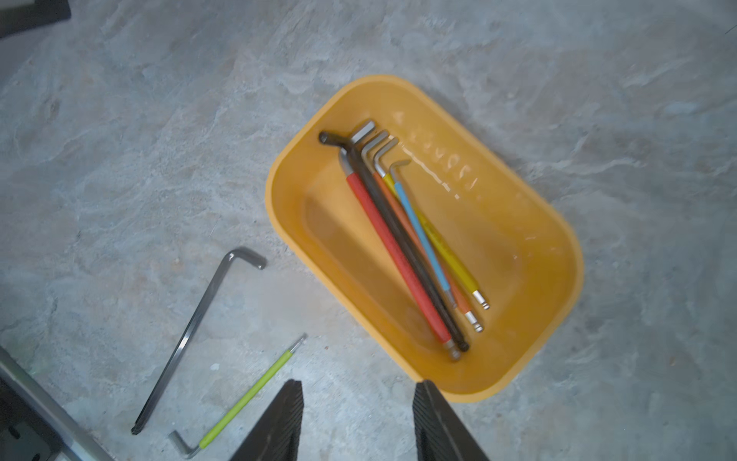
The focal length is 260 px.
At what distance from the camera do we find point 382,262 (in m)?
0.270

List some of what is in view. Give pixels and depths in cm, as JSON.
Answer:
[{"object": "yellow-orange storage box", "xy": [279, 208], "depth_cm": 23.0}, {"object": "long black hex key", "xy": [187, 339], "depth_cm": 27.5}, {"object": "thin green-sleeved hex key", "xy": [246, 398], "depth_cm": 26.1}]

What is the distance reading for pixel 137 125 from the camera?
0.314 m

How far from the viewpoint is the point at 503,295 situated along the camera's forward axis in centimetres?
25.6

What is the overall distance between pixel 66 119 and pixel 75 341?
25.1cm

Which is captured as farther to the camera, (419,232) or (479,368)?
(419,232)

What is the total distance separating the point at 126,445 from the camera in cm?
26.9

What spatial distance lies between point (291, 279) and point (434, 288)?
0.487 ft

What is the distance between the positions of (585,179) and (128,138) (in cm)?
52.2

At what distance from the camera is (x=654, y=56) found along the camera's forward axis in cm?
28.2

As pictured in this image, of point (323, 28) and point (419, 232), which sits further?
point (323, 28)

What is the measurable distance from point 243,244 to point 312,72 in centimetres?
20.5

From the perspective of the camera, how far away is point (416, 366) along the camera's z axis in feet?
0.676

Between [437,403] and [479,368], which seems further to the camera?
[479,368]

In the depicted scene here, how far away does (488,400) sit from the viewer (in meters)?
0.251

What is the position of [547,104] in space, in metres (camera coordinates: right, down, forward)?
(0.207, -0.139, 0.283)

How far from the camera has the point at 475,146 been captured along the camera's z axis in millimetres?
213

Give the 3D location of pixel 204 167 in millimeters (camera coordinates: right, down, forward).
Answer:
(-181, -79, 301)
